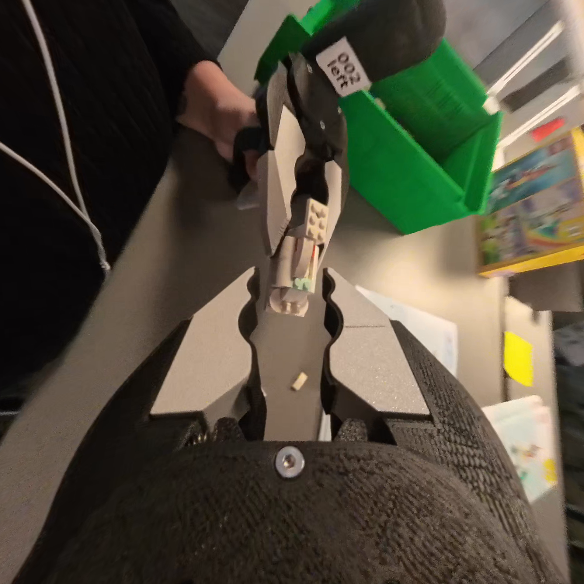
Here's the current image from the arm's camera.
closer: pixel [532, 417] or pixel [18, 396]:
Pixel [18, 396]
depth reading for pixel [485, 169]:
32.0 cm
pixel [458, 26] camera depth:
200.2 cm
pixel [478, 115] to pixel [184, 46] dist:
40.7 cm
pixel [184, 46] depth value:
21.6 cm
depth order pixel [478, 115] vs pixel [518, 94] - farther:
Pixel [518, 94]
